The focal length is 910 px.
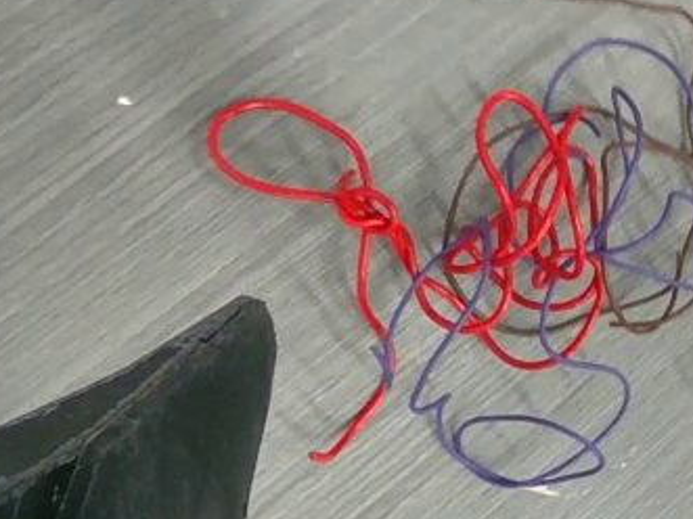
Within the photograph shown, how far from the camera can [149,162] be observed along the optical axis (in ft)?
0.887

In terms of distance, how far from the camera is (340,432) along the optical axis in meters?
0.303

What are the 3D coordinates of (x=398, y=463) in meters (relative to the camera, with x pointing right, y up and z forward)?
(0.019, -0.068, 0.310)

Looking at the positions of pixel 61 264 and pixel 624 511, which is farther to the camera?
pixel 624 511

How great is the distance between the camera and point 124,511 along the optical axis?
98mm

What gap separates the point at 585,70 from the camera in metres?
0.289

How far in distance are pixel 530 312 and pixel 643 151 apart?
0.068 metres

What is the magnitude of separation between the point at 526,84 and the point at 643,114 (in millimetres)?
45

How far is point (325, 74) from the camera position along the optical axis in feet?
0.897

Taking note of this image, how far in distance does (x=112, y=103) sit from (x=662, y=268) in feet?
0.620

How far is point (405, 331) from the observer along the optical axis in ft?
0.980

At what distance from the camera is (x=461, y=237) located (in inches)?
11.03

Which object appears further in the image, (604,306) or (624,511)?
(624,511)

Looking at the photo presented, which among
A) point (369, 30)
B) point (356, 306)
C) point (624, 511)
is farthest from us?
point (624, 511)

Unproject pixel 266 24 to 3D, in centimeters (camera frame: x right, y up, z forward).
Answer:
(-2.2, 6.8, 26.7)

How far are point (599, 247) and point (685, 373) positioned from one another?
70 millimetres

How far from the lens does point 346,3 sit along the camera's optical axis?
0.885 ft

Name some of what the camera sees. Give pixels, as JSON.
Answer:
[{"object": "cables", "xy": [562, 208]}]
